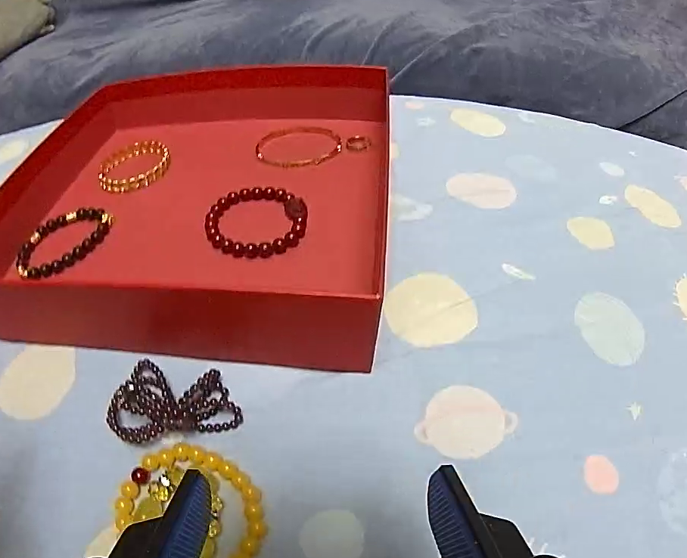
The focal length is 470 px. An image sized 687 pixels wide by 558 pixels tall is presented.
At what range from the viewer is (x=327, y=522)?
158 millimetres

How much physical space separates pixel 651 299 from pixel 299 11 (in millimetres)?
806

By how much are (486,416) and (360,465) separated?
2.32 inches

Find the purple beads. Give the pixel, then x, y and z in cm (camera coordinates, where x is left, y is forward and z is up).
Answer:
[173,412], at (7.2, 18.4, -5.5)

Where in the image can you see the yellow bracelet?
(234, 506)

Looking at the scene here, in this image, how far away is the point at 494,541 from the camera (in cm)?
7.9

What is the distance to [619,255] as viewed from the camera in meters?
0.27

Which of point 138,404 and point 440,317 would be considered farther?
point 440,317

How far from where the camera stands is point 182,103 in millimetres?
360

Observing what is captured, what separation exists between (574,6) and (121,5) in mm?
1114

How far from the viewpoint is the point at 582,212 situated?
295 millimetres

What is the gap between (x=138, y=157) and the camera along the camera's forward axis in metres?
0.34

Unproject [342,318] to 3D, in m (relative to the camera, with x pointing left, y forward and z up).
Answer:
(0.000, 0.175, -0.015)

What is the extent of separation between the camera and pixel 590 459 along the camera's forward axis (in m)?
0.17

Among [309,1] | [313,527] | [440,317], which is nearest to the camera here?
[313,527]

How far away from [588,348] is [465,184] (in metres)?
0.14

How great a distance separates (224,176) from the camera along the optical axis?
12.31 inches

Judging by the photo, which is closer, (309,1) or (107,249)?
(107,249)

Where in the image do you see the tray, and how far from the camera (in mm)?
(166, 317), 185 mm

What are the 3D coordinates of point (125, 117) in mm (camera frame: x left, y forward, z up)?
(187, 368, 151)
